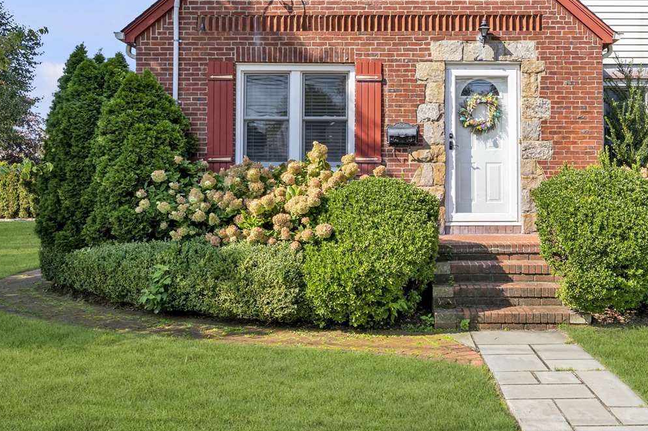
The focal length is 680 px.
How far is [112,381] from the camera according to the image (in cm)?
514

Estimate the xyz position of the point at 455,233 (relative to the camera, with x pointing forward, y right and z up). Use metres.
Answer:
(9.17, 1.81, -0.25)

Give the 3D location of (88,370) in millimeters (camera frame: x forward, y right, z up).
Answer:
(5474, -1722, -1128)

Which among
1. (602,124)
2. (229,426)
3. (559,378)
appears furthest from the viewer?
(602,124)

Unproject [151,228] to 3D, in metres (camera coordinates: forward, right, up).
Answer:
(8.42, -2.00, -0.13)

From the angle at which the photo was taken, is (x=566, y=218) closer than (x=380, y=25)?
Yes

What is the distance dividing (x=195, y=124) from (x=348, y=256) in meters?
3.91

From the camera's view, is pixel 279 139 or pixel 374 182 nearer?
pixel 374 182

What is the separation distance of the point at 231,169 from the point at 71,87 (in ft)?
8.45

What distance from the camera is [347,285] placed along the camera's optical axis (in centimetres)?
645

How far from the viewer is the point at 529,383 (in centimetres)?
492

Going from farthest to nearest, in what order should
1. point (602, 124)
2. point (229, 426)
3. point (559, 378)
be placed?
point (602, 124) > point (559, 378) > point (229, 426)

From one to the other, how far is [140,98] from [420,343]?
471 centimetres

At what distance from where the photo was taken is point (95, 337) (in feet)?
21.6

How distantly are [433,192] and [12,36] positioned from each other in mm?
5306

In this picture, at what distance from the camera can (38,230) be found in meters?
9.33

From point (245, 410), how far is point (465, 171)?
563cm

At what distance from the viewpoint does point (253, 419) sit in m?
4.29

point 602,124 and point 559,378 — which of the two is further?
point 602,124

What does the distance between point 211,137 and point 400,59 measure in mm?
2774

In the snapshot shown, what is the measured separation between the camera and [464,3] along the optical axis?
9038 millimetres

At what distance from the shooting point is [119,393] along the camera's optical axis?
4.87m

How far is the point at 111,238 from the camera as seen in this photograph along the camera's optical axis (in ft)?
28.7
